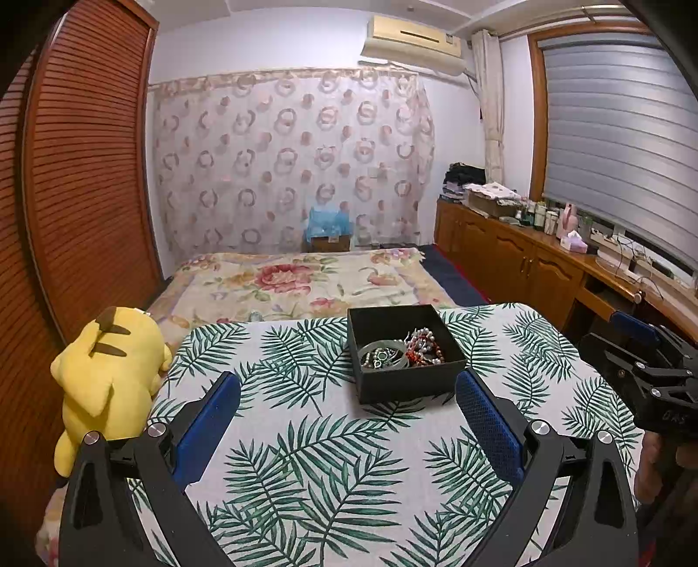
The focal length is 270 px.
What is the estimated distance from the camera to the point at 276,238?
2108 mm

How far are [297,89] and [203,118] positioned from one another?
761 millimetres

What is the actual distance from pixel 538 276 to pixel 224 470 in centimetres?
160.1

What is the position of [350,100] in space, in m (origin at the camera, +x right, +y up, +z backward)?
(0.016, 1.543, -1.696)

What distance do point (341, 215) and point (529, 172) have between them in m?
1.577

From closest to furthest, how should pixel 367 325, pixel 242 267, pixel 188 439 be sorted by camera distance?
pixel 188 439, pixel 367 325, pixel 242 267

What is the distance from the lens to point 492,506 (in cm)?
17.3

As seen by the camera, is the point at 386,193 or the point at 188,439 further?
the point at 386,193

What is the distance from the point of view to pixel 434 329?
14.85 inches

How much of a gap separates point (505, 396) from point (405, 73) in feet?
7.857

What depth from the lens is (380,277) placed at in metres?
1.274

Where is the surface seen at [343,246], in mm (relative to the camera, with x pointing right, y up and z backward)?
(-41, 385, -2007)

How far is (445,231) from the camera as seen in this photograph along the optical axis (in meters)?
2.180

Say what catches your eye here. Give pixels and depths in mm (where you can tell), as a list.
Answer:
- ring-patterned curtain [288, 162]
- blinded window [620, 144]
- flowered bed [301, 279]: 1229 mm

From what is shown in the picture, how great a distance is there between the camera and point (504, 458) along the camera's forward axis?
6.3 cm

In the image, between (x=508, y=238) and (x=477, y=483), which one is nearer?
(x=477, y=483)

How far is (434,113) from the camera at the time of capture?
183.3 cm

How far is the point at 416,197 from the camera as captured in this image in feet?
7.050
